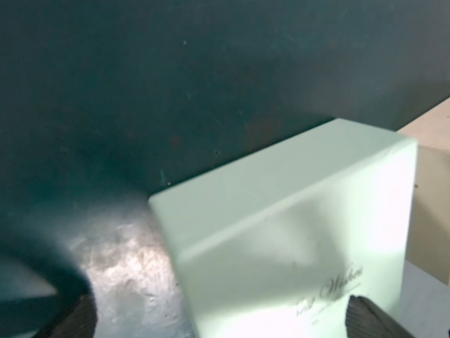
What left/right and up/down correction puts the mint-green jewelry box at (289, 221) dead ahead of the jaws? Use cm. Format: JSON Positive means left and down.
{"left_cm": -1.9, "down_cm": -4.2}
